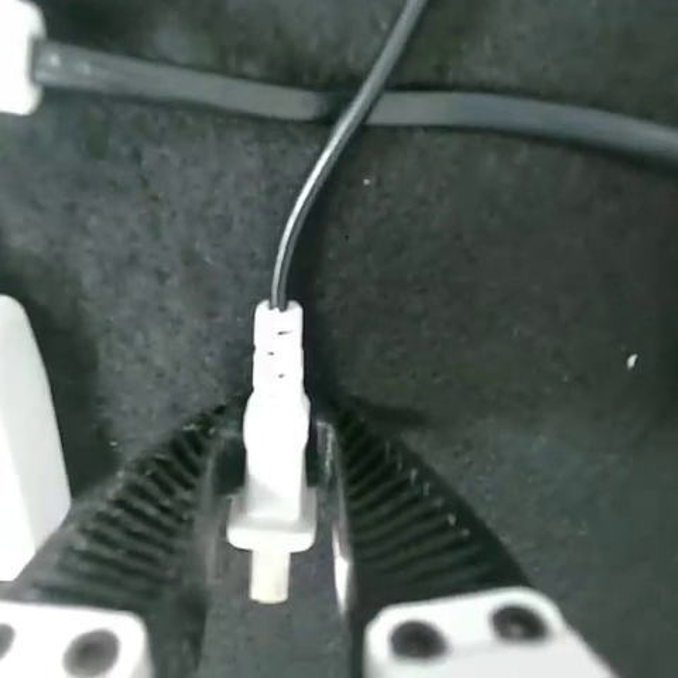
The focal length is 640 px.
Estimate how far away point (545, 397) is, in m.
0.12
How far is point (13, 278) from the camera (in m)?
0.11
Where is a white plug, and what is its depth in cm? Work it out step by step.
Position in the image: (274, 514)
Endpoints: (271, 308), (271, 602)
Apparent span = 602 - 308 = 294 px
True span ≈ 5.2 cm
Depth = focal length * true span / apparent span = 640 * 5.2 / 294 = 11.3 cm
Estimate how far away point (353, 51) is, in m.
0.09
